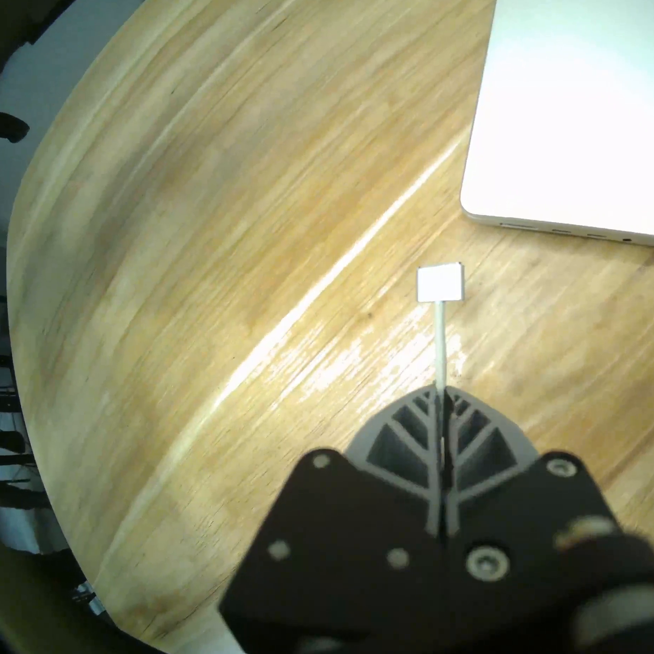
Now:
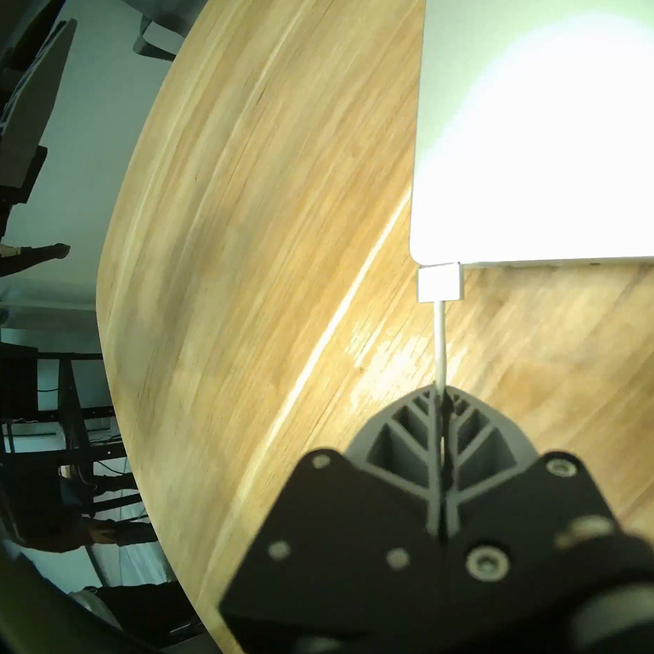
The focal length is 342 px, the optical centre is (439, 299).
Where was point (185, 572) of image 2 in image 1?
[82, 544]
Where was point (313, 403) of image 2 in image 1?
[300, 348]
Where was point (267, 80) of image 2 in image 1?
[291, 11]
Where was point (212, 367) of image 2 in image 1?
[155, 300]
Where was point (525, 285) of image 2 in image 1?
[559, 252]
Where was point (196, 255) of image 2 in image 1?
[156, 172]
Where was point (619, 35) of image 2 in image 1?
out of view
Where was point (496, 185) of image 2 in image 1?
[555, 158]
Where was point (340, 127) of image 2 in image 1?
[378, 73]
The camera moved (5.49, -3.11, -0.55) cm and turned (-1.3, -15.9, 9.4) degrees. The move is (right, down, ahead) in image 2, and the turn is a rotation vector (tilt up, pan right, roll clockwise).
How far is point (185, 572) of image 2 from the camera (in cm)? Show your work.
Same point in image 1: (82, 544)
Lens distortion: too large to triangulate
Estimated depth ≈ 27.0 cm
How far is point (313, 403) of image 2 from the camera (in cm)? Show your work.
Same point in image 1: (300, 348)
Lens distortion: small
With the camera's turn undone = (300, 348) rotated by (1.3, 15.9, -9.4) degrees = (410, 350)
Parallax in x = 410 - 313 = 97 px
Pixels from centre = 410 - 439 = -29 px
Depth = (focal length × move right - pixels from centre × move ahead) / parallax = (342 × 5.49 - (-29) × (-0.55)) / 97 = (1877.58 - 15.95) / 97 = 1861.63 / 97 = 19.2 cm
